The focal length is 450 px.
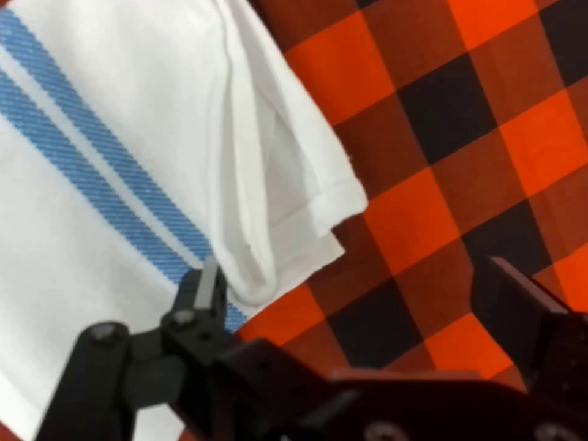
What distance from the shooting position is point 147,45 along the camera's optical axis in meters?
0.169

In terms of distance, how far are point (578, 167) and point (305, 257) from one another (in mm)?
155

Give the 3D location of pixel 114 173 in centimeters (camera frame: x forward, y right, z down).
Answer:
(17.4, -7.2, -1.9)

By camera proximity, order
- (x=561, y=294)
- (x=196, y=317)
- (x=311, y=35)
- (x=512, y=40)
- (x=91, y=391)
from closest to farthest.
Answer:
(x=91, y=391)
(x=196, y=317)
(x=311, y=35)
(x=512, y=40)
(x=561, y=294)

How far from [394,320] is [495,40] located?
0.144 meters

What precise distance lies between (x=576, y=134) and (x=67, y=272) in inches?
9.89

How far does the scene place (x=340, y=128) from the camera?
212 mm

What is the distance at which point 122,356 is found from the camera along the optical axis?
3.84 inches

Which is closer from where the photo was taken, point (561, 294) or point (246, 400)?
point (246, 400)

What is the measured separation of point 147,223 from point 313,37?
11.0 centimetres

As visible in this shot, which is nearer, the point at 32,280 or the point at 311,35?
the point at 32,280

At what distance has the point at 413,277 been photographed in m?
0.233

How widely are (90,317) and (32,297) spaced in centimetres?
2.4

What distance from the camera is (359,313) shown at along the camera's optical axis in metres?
0.229

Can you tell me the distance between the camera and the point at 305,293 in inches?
8.71

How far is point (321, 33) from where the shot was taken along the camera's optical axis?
0.203 meters

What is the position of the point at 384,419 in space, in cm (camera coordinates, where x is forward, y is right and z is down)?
(7.7, 1.5, 3.4)

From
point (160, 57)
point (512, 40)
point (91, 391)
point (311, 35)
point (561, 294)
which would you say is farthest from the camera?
point (561, 294)

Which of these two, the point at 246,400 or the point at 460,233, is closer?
the point at 246,400

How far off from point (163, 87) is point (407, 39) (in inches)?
4.53

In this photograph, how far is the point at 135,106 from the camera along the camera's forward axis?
0.171 m

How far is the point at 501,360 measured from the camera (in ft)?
0.828

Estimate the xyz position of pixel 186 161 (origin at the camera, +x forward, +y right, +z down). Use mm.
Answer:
(179, -43, -24)
